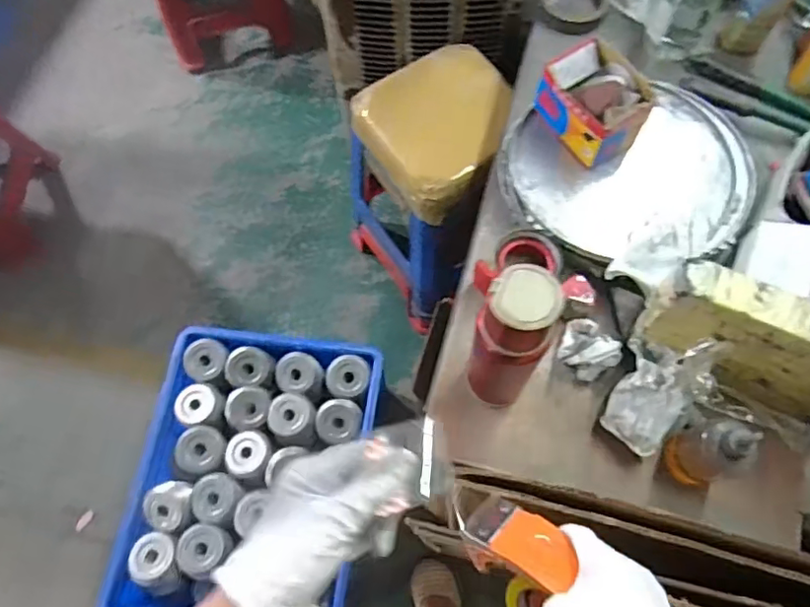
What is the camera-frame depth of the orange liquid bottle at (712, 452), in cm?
60.0
